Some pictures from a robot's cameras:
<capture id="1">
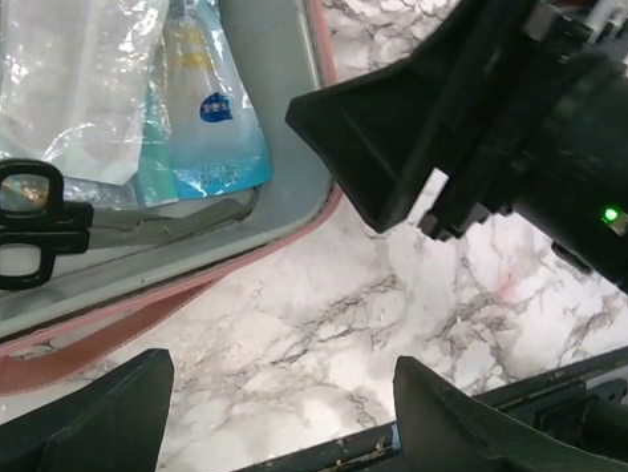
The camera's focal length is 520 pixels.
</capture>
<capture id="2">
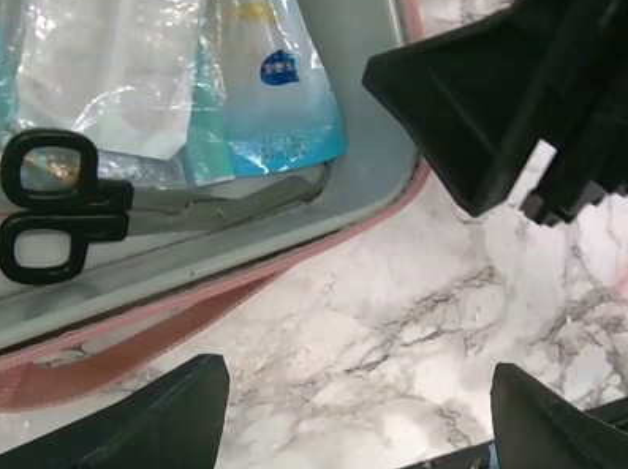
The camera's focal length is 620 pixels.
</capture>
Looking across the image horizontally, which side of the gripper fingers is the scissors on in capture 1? left
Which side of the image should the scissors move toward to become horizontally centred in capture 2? right
